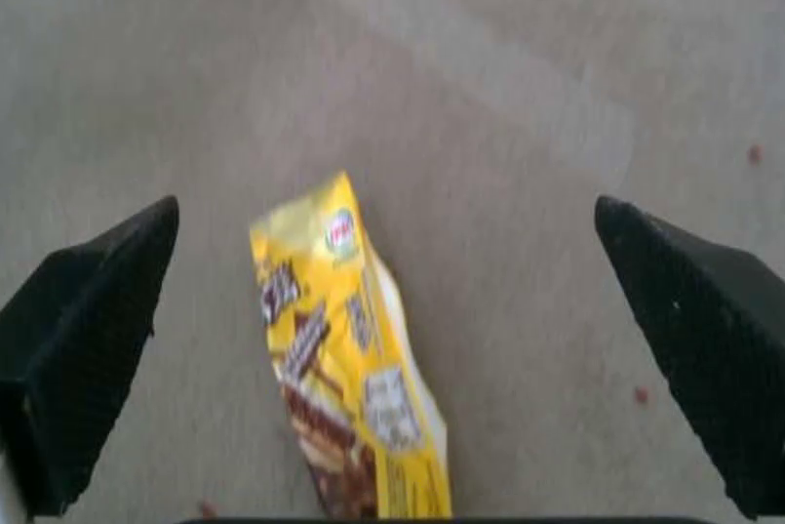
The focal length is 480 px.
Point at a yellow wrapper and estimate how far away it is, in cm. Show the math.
Position in the image: (367, 423)
Edges: (280, 384), (407, 340)
Apparent size = √((407 − 280)² + (384 − 340)²) = 134 px
Actual size ≈ 7.0 cm
Depth = focal length × actual size / apparent size = 480 × 7.0 / 134 = 25.1 cm
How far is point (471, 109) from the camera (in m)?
0.311
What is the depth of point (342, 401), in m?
0.242
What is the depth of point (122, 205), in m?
0.304
